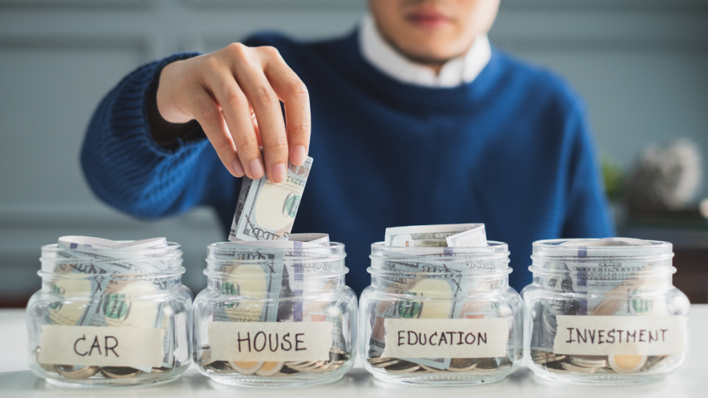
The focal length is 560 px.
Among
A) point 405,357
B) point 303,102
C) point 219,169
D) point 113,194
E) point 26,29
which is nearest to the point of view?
point 405,357

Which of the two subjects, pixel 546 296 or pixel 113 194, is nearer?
pixel 546 296

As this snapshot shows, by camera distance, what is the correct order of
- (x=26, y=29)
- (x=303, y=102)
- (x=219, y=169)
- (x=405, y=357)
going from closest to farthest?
1. (x=405, y=357)
2. (x=303, y=102)
3. (x=219, y=169)
4. (x=26, y=29)

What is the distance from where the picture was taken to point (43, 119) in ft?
8.65

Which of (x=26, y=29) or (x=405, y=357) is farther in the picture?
(x=26, y=29)

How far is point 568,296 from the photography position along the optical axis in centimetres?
49

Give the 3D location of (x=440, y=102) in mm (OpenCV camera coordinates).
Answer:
(203, -227, 1327)

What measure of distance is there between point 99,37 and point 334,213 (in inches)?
75.3

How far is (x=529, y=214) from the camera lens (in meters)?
1.32

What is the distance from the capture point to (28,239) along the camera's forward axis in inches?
105

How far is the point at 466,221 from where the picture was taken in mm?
1305

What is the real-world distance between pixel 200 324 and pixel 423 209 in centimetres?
85

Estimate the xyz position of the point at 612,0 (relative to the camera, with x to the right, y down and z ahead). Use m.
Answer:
(1.20, -0.92, 2.62)

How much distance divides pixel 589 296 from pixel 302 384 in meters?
0.25

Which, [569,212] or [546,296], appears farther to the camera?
[569,212]

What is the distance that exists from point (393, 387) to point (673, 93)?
2.74 meters

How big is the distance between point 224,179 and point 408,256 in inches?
32.9

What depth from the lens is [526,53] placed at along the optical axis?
106 inches

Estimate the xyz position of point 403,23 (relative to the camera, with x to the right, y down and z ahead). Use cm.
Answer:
(10, -37, 119)

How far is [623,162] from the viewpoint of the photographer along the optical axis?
2707 mm

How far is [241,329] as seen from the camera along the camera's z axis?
1.53 feet

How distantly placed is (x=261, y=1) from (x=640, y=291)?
96.5 inches

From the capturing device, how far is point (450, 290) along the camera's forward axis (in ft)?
1.57
